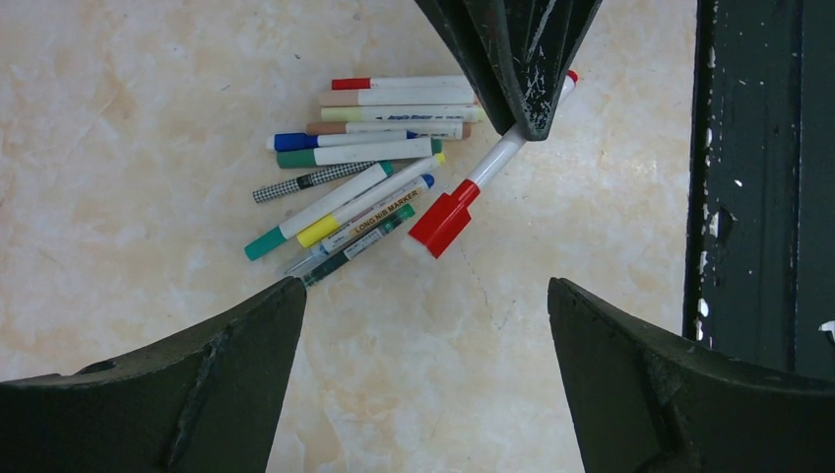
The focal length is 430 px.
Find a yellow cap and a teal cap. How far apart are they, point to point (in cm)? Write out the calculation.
Yellow cap: pixel (311, 236), depth ≈ 30.5 cm
Teal cap: pixel (271, 240), depth ≈ 30.4 cm
Difference across the image ≈ 2.9 cm
Depth difference = 30.5 - 30.4 = 0.1 cm
Total distance = √(difference across the image² + depth difference²) = √(2.9² + 0.1²) = 2.9 cm
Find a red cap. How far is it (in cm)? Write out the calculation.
Location: (444, 219)
Edge pixels: (435, 203), (463, 228)
Apparent size = √((463 - 435)² + (228 - 203)²) = 38 px
True size ≈ 1.5 cm
Distance from the camera = focal length × true size / apparent size = 430 × 1.5 / 38 = 17.0 cm
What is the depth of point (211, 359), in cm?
8.5
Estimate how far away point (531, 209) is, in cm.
31.2
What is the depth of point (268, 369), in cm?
11.6
